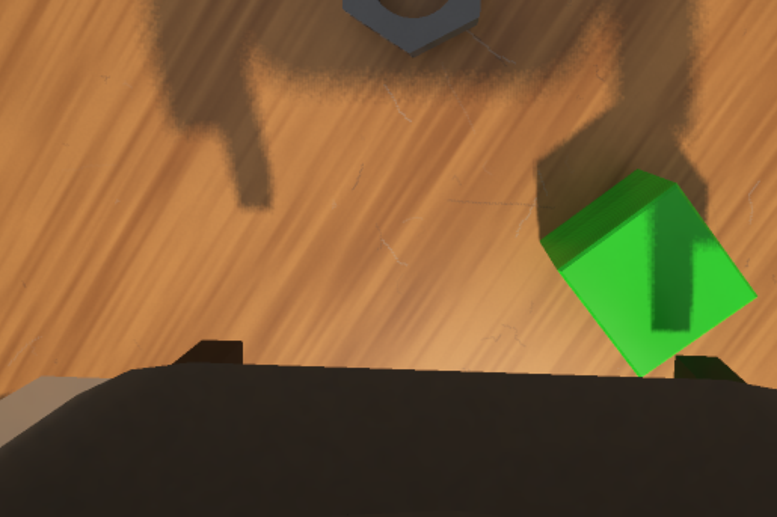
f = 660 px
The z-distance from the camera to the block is 147 millimeters.
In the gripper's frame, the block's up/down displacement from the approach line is 19 millimeters up.
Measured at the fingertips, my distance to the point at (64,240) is 117 millimeters.
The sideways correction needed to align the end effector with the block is 42 millimeters right.
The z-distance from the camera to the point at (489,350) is 184 millimeters.
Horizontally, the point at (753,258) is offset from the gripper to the right.
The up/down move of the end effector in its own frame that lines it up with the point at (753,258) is 15 millimeters up.
